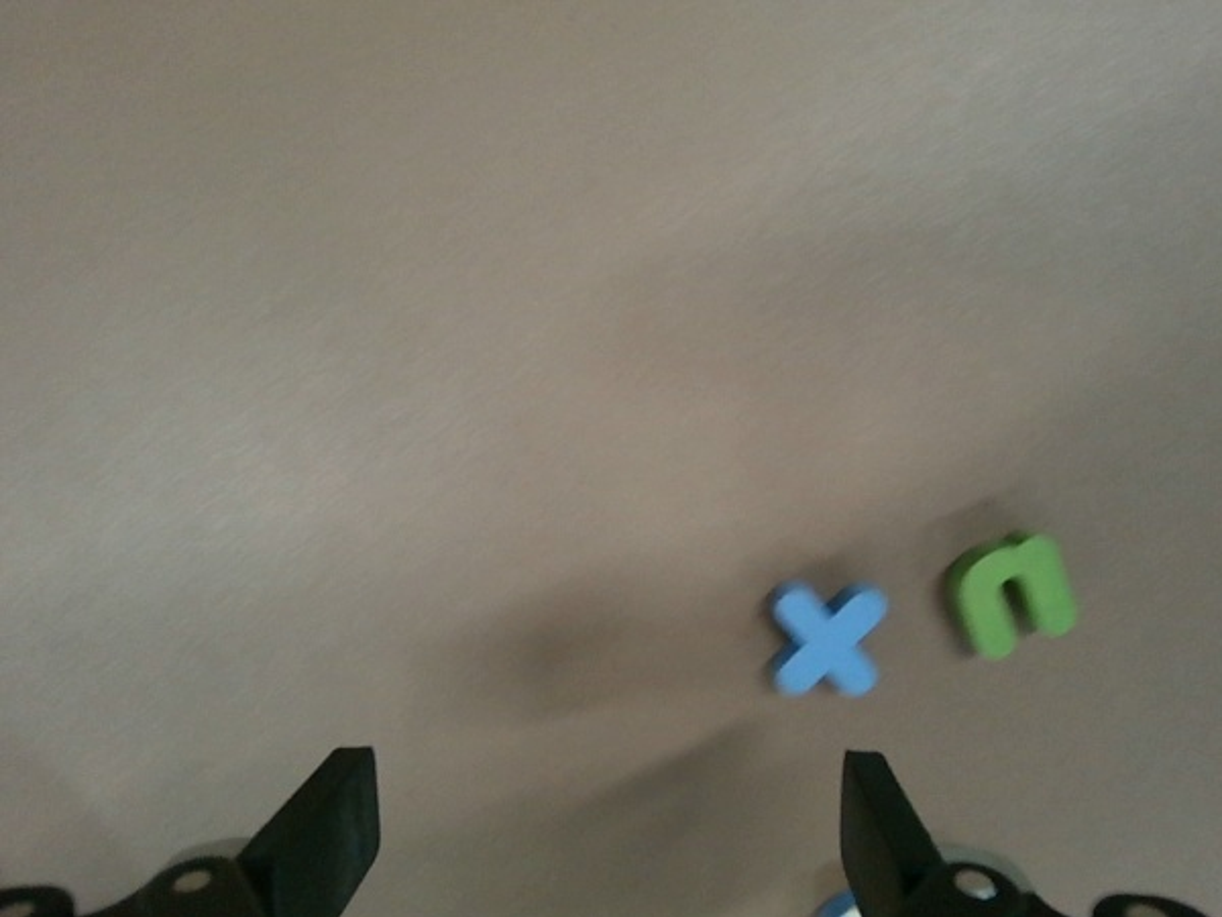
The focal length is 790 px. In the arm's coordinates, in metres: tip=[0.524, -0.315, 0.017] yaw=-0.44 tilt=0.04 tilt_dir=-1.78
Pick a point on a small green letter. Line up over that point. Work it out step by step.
Small green letter: pixel (1025, 561)
Going straight down, the gripper lands at: (614, 744)
Gap right in the image ≈ 0.093 m
Gap up in the image ≈ 0.045 m
Image right, in the arm's axes = (cos(yaw), sin(yaw)) = (cos(-0.44), sin(-0.44)) = (0.905, -0.426)
Image up, in the arm's axes = (-sin(yaw), cos(yaw)) = (0.426, 0.905)
Move = gap right × image right + gap up × image up = 0.093 × (0.905, -0.426) + 0.045 × (0.426, 0.905) = (0.103, 0.001) m
Target = tip + move = (0.524, -0.315) + (0.103, 0.001) = (0.627, -0.314) m
Distance to move = √(0.103² + 0.001²) = 0.103 m
Lined up already (within 0.02 m)? 0.103 ≥ 0.02, so no
